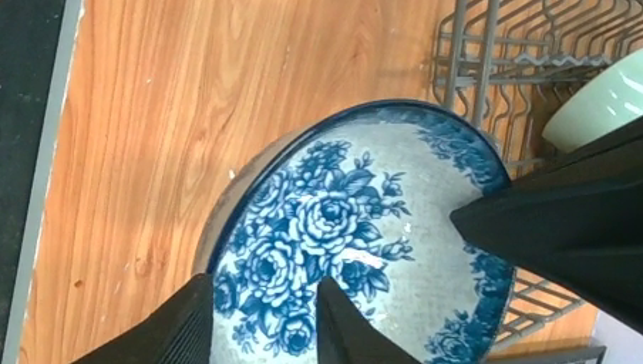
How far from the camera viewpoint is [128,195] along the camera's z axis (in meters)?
0.291

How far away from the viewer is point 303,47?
1.140ft

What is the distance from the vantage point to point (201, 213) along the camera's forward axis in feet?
1.062

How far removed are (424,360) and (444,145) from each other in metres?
0.080

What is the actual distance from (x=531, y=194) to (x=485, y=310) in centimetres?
5.4

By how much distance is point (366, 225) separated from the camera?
0.228 meters

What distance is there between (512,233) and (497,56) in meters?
0.309

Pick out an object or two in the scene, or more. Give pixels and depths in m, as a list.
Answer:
- bowl [360,225]: 0.228 m

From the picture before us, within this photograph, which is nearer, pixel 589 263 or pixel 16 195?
pixel 589 263

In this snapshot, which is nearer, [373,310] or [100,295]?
[373,310]

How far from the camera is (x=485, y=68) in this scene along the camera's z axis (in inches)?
17.36

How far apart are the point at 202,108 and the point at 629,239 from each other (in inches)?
8.10

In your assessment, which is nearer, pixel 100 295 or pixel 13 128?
pixel 13 128

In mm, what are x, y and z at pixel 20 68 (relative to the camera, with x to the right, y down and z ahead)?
(-124, -46, 246)

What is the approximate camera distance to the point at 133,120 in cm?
28.5

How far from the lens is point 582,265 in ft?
0.628

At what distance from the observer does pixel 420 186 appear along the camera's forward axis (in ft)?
0.715

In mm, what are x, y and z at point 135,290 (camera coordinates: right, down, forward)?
(-95, 56, 306)
